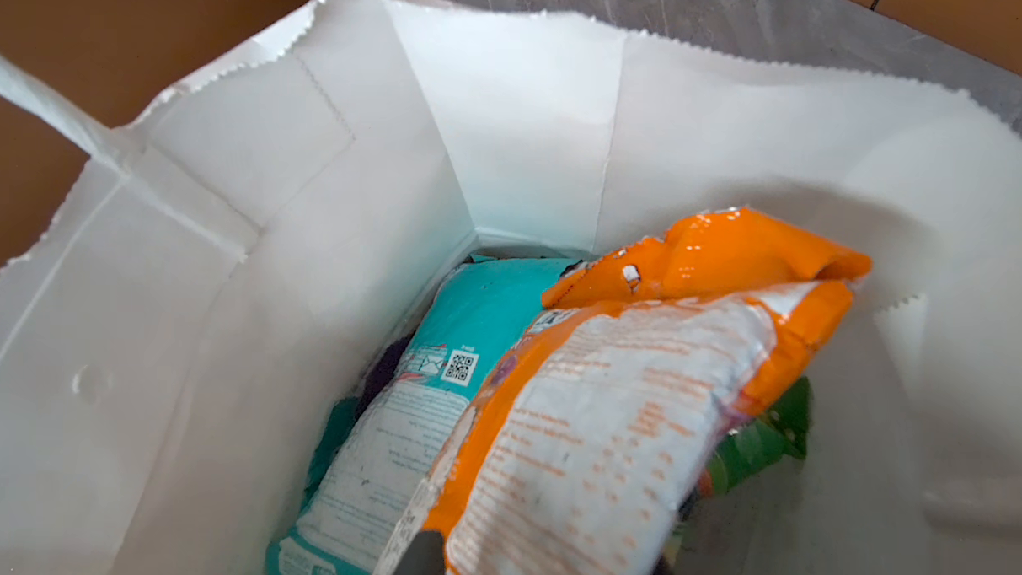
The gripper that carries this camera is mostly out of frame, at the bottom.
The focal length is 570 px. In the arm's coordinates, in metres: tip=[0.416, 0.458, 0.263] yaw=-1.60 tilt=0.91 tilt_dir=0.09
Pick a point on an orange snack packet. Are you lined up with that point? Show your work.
Orange snack packet: at (612, 443)
Going straight down, the gripper lands at: (523, 560)
Offset right in the image ≈ 0.017 m
Offset up in the image ≈ 0.016 m
Image right, in the arm's axes = (cos(yaw), sin(yaw)) = (cos(-1.60), sin(-1.60)) = (-0.029, -1.000)
Image up, in the arm's axes = (-sin(yaw), cos(yaw)) = (1.000, -0.029)
Move = offset right × image right + offset up × image up = 0.017 × (-0.029, -1.000) + 0.016 × (1.000, -0.029) = (0.016, -0.017) m
New position = tip + move = (0.416, 0.458) + (0.016, -0.017) = (0.432, 0.441) m
Length of the move = √(0.016² + (-0.017)²) = 0.023 m
Lined up (within 0.02 m)? 0.023 ≥ 0.02, so no
